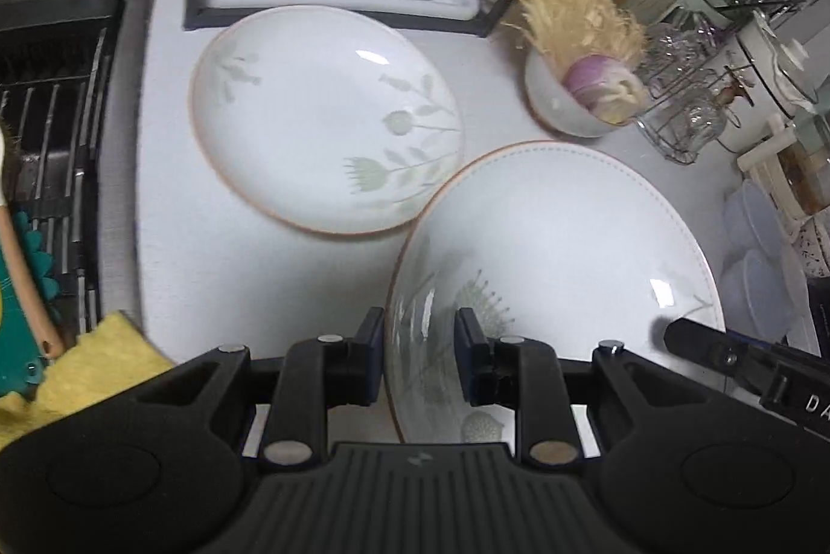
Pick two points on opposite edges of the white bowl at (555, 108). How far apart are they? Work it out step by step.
Physical span ~ 8.4 cm
Edge pixels: (524, 73), (595, 137)
Span in the image = sqrt((595 - 524)**2 + (137 - 73)**2) = 96 px
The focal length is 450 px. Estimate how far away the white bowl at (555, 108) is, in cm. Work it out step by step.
Depth = focal length * physical span / span in the image = 450 * 8.4 / 96 = 39.4 cm
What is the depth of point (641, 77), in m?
0.52
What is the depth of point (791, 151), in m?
0.57
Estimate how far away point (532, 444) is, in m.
0.06
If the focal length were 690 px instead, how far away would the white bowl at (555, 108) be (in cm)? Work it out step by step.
Depth = focal length * physical span / span in the image = 690 * 8.4 / 96 = 60.4 cm
